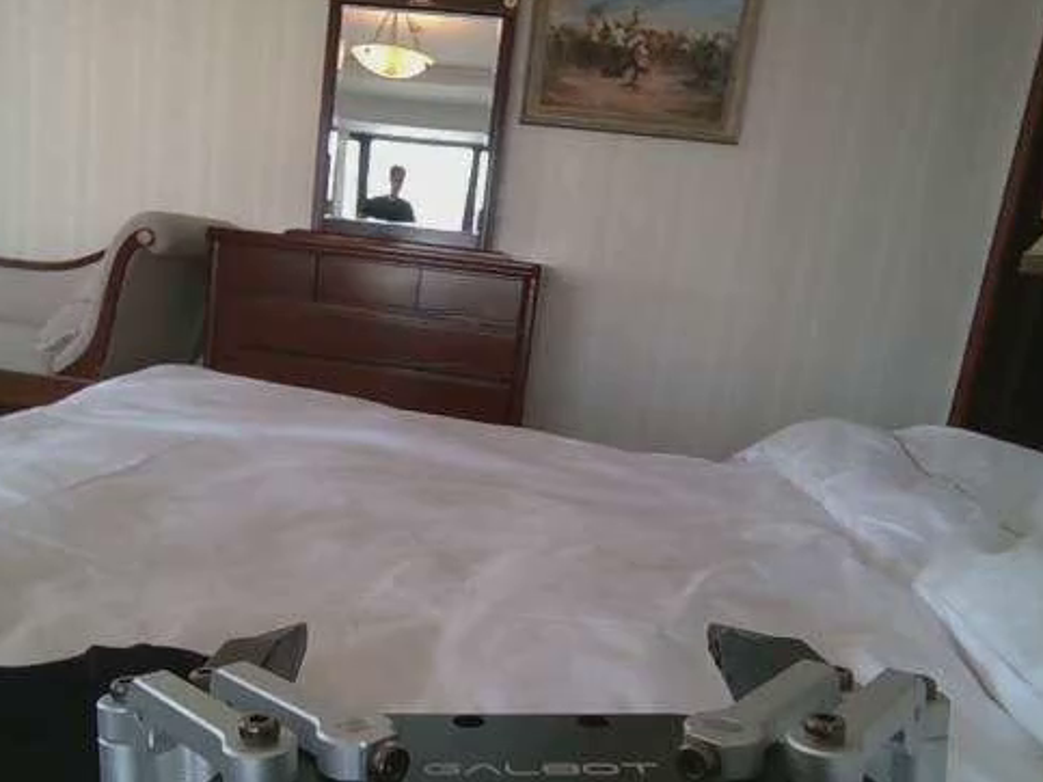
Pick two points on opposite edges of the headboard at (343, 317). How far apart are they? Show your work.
Real size ≈ 112.4 cm
Edges: (212, 300), (531, 342)
Size in the image = √((531 - 212)² + (342 - 300)²) = 322 px
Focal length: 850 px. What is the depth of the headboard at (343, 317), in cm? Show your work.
Distance = focal length · real size / size in the image = 850 · 112.4 / 322 = 296.7 cm
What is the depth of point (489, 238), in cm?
321.2
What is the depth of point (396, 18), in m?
3.087
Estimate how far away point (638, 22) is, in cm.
300.3
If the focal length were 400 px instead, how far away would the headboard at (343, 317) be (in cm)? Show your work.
Distance = focal length · real size / size in the image = 400 · 112.4 / 322 = 139.6 cm
